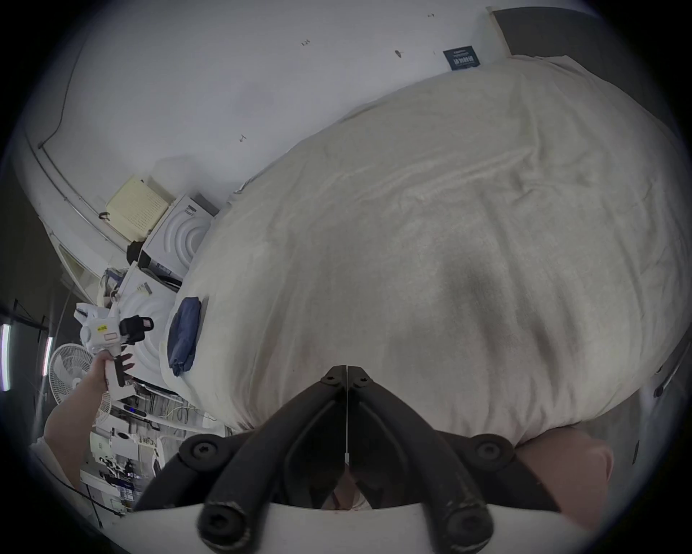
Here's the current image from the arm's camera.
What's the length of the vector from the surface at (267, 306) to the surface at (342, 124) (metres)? 0.739 metres
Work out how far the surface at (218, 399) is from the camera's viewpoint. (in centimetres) 27.5 centimetres
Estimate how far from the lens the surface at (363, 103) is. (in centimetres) 78.7 centimetres
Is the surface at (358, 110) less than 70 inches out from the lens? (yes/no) yes
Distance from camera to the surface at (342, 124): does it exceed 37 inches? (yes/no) no
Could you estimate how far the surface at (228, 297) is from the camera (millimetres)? 401 millimetres
